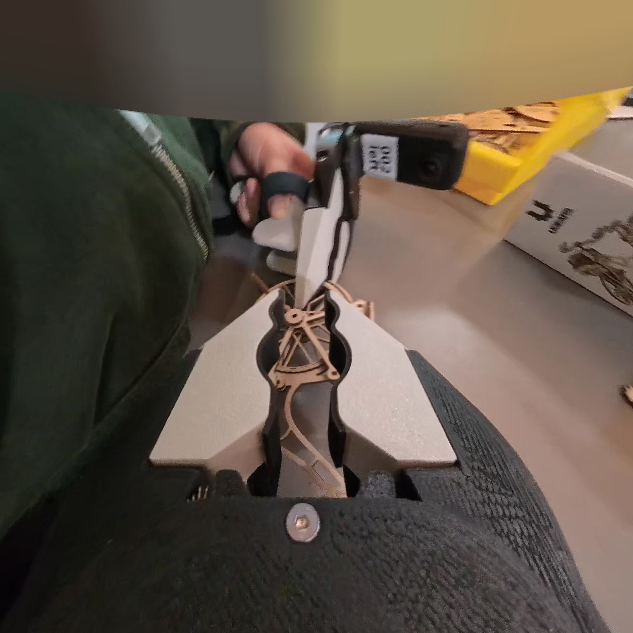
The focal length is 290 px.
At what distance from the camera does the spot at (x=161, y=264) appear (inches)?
Roughly 5.6 inches from the viewpoint.
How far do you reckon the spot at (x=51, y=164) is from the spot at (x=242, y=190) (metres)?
Approximately 0.171 metres.
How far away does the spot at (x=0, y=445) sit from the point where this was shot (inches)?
It's 3.3 inches away.
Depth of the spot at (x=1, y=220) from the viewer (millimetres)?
Approximately 86 millimetres.
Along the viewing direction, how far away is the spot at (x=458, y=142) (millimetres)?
Around 209 millimetres.
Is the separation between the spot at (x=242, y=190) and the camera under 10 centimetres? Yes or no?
No.
